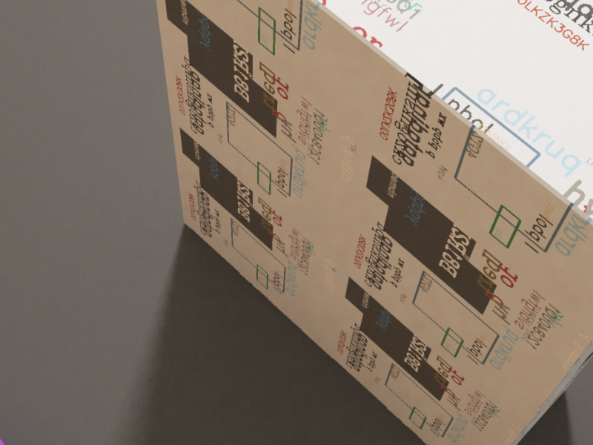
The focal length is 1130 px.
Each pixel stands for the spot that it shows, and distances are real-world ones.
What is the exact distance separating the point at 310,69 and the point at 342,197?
0.054 metres

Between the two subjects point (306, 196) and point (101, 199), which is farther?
point (101, 199)

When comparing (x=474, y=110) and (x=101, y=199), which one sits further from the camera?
(x=101, y=199)

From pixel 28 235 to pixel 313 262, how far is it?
0.144m

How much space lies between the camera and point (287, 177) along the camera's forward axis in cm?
36.4

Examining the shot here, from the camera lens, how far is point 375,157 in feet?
1.009

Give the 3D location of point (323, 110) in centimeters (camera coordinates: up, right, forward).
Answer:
(3.1, 0.7, 31.2)

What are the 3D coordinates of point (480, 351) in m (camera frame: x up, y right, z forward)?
(-0.039, 0.056, 0.344)

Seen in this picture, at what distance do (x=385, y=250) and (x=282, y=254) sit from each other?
7.9cm

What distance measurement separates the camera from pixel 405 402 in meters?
0.428

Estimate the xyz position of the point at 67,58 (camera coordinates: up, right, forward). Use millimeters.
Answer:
(75, -105, 519)

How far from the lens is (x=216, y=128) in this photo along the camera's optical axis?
0.380m

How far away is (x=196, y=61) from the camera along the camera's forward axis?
1.164 feet

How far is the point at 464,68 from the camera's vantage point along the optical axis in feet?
0.878

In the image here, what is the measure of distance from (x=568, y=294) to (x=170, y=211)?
241 mm

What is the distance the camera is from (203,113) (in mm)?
380

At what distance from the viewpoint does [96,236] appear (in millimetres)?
480

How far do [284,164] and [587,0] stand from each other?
0.381 ft

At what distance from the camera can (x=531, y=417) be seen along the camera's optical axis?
0.349 meters

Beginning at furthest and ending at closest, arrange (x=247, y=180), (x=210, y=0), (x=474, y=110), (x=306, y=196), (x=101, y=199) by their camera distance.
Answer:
(x=101, y=199)
(x=247, y=180)
(x=306, y=196)
(x=210, y=0)
(x=474, y=110)

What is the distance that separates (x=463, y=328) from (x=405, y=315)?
3.1 centimetres

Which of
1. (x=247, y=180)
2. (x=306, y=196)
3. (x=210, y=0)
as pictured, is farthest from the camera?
(x=247, y=180)

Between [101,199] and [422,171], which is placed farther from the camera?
[101,199]
